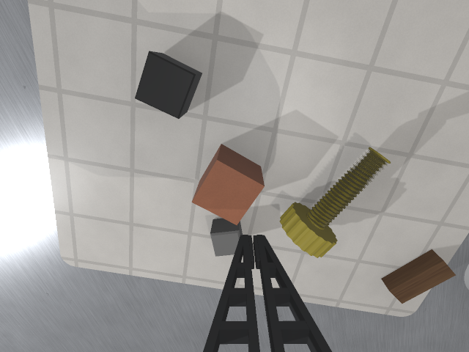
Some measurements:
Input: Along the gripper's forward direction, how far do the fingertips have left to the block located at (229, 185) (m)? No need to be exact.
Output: I'd say 0.03 m.
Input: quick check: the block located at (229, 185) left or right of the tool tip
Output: Left, I think.
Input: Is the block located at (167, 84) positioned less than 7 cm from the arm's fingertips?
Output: No
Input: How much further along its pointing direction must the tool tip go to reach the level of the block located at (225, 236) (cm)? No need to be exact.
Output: Something like 5 cm.
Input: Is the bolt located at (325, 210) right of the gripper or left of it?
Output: Right, that's it.
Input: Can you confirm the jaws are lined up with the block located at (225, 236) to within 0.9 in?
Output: No
